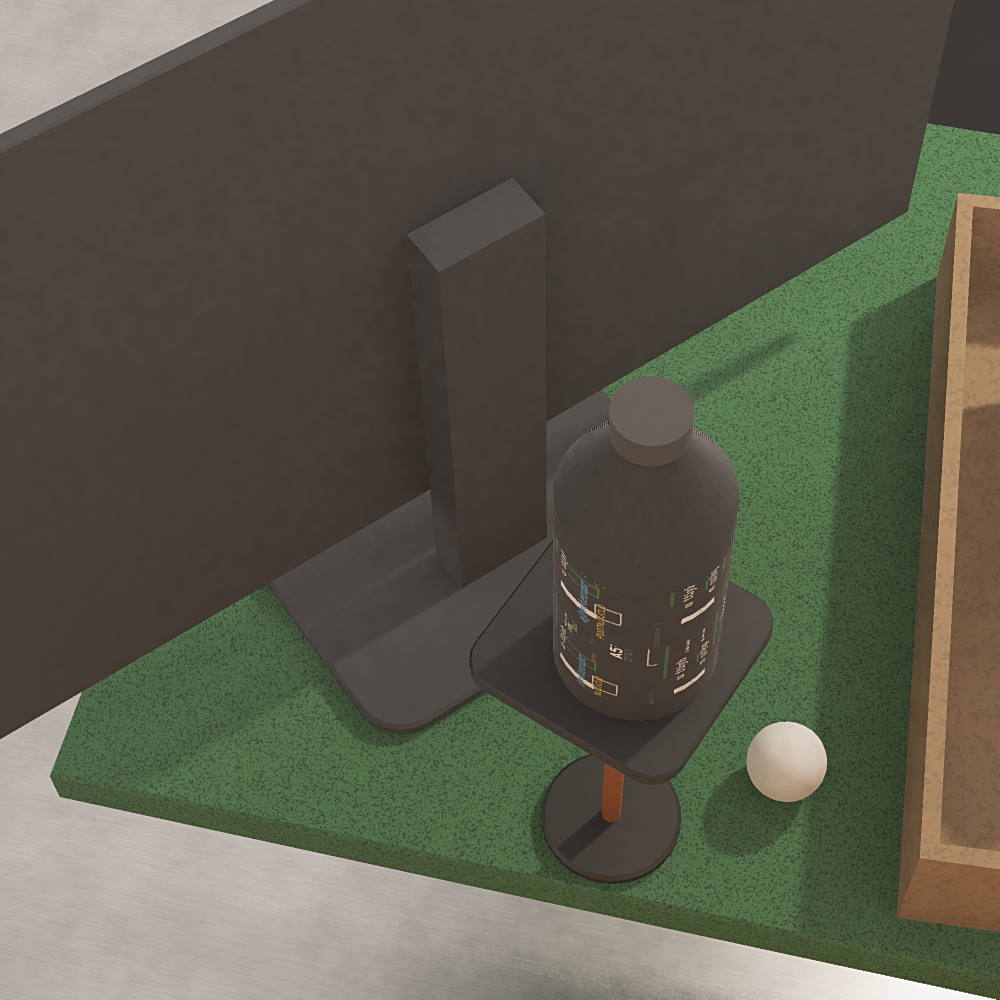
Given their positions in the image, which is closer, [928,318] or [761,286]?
[761,286]

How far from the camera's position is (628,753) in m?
0.861

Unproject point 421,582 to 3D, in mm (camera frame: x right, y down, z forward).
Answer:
(-42, 44, 1115)

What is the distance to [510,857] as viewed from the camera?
1042 mm

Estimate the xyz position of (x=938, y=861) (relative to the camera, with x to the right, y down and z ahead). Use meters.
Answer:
(0.201, 0.165, 0.957)

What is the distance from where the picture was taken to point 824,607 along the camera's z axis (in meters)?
1.114

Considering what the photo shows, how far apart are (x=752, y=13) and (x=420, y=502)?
1.119ft

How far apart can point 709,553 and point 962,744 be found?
353mm

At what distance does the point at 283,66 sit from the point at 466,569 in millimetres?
384

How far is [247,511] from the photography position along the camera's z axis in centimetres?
98.4

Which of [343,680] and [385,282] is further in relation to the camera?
[343,680]

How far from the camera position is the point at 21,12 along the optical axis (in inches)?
97.52

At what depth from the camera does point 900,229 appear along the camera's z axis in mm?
1249

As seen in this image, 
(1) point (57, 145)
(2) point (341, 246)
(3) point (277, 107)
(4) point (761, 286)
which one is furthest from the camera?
(4) point (761, 286)

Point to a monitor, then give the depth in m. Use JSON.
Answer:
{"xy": [381, 301], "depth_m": 0.923}

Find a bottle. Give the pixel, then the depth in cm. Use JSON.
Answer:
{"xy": [642, 555], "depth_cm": 76.2}

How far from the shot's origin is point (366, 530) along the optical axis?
3.719 ft

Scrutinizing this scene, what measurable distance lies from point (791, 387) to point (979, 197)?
148mm

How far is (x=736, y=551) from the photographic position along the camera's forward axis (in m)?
1.133
